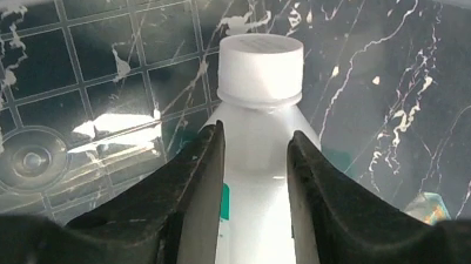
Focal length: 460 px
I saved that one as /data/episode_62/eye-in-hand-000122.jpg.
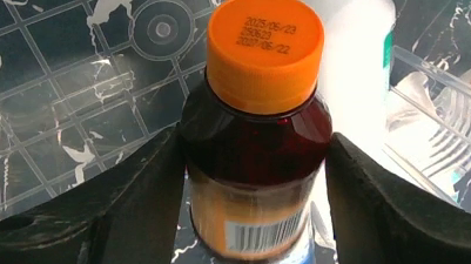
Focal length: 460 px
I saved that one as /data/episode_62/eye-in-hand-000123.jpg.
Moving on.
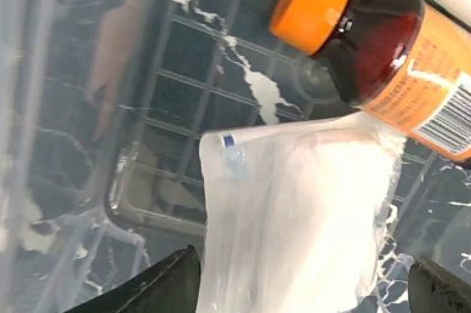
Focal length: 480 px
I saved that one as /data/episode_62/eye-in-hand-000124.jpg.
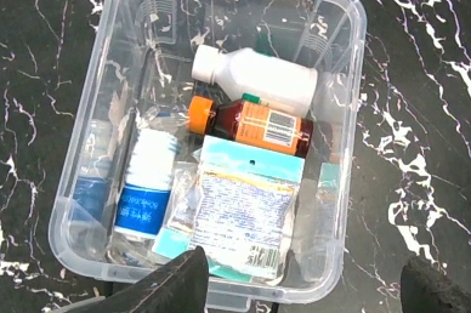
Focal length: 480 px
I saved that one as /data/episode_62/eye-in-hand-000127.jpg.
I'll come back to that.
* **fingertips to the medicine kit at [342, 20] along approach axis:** 232 mm
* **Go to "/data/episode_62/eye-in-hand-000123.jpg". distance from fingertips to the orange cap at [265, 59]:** 51 mm
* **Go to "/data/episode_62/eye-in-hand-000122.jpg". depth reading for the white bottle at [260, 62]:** 145 mm
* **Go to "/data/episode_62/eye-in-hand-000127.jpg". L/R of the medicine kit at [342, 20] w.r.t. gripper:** right
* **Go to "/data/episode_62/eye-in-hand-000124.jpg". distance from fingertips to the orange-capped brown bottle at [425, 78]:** 75 mm
